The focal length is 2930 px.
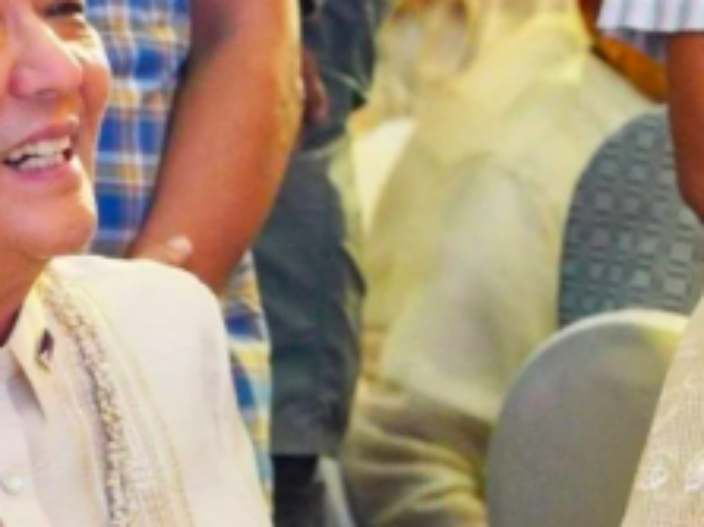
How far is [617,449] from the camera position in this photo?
2.66m

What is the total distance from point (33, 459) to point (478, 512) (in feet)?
4.82

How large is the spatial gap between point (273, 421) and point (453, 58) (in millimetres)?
1397

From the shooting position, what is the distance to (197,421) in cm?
239

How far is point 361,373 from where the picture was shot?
400cm

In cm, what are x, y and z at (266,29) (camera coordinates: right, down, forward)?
(-9, -24, 300)

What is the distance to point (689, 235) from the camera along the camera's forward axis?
3.58m

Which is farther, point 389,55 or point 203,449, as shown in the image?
point 389,55

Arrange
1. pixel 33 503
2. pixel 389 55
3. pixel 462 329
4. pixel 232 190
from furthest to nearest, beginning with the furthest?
pixel 389 55, pixel 462 329, pixel 232 190, pixel 33 503

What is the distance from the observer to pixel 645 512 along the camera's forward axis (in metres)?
2.29

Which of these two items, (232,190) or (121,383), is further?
(232,190)

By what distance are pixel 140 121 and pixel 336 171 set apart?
0.76 metres

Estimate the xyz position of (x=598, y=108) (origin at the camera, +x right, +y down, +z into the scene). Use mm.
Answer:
(343, -216, 4087)

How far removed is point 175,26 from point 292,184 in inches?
26.1

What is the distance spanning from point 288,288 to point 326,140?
0.19m

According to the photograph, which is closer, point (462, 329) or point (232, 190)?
point (232, 190)

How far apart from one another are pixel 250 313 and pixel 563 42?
132cm

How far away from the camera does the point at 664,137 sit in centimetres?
367

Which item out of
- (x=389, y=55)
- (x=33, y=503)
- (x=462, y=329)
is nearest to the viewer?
(x=33, y=503)

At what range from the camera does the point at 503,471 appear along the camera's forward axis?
8.93 ft

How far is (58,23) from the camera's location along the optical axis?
7.66 feet

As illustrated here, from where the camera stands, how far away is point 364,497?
12.3 feet

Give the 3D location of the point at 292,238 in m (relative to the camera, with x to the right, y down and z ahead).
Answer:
(-0.07, -0.03, 3.60)
